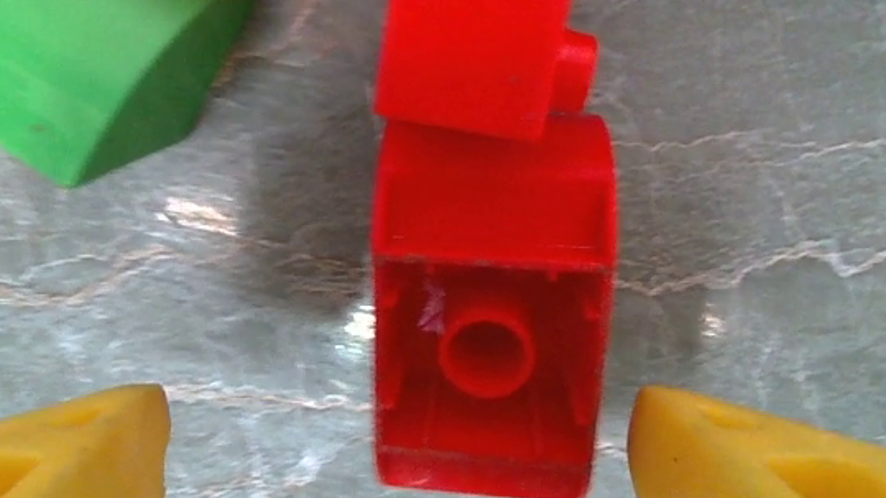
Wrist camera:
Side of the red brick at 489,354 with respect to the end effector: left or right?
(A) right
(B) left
(A) right
